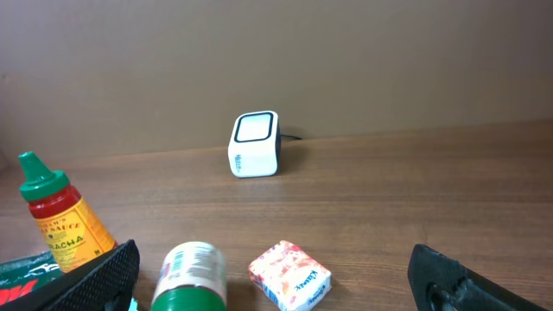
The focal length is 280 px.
If a wipe transition reveals the image starting from the right edge, is the gripper revealed before or after the green packet @ x=28, y=272? Return JSON.
=> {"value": "before"}
With 12 o'clock as straight ahead, which is closer to the direction of the green packet @ x=28, y=272 for a viewer in front of the camera looking back at it: 3 o'clock or 9 o'clock? Return JSON.
=> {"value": "3 o'clock"}
